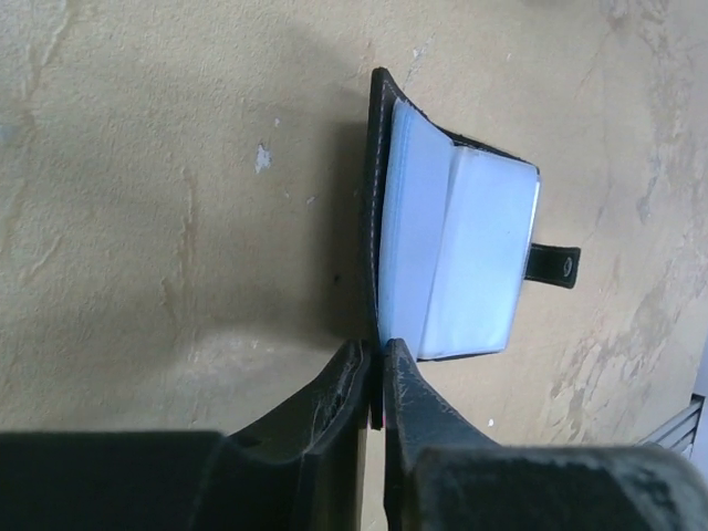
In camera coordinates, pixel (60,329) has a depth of 13.0 cm.
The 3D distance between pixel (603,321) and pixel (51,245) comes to 36.3 cm.
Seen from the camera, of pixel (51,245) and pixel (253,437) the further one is pixel (51,245).
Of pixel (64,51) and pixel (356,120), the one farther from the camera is pixel (356,120).
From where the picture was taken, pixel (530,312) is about 28.2 cm away.
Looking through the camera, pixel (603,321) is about 35.9 cm away.
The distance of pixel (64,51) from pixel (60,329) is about 6.8 cm.
